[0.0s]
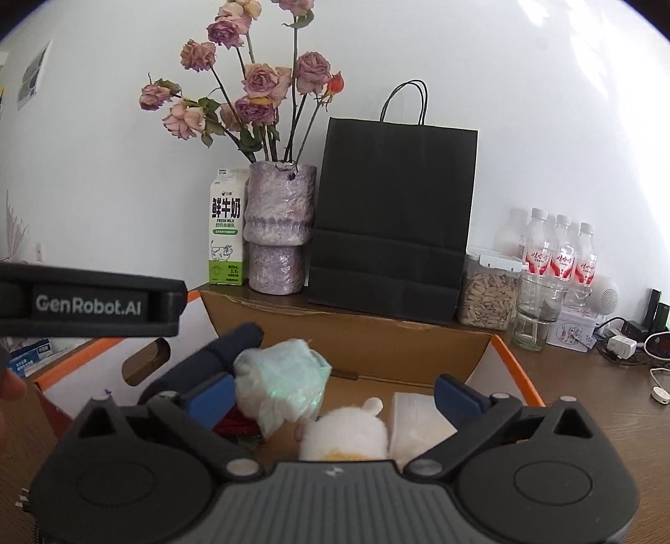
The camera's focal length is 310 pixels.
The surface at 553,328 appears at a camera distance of 44 centimeters.
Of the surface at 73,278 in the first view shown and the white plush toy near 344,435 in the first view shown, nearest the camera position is the surface at 73,278 in the first view shown.
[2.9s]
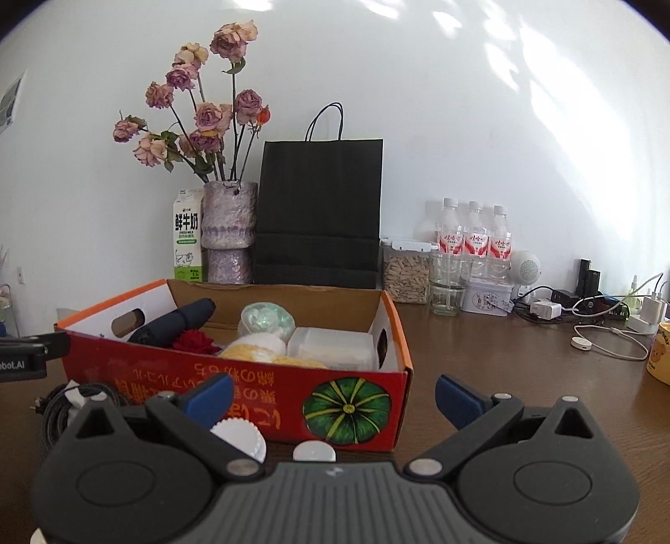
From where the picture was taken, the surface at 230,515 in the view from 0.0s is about 4 centimeters away.
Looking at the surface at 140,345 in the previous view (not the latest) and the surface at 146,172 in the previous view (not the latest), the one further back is the surface at 146,172 in the previous view (not the latest).
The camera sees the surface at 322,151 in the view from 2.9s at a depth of 58 centimeters.
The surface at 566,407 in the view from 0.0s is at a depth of 7 centimeters.
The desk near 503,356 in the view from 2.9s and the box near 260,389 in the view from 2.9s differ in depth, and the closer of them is the box.
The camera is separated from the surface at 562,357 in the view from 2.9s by 37 centimeters.
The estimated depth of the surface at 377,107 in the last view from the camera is 62 centimeters.
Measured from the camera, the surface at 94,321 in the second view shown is 27 centimeters away.
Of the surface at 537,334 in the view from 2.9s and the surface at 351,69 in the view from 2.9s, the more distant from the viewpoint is the surface at 351,69 in the view from 2.9s.
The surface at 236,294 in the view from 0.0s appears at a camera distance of 56 centimeters.
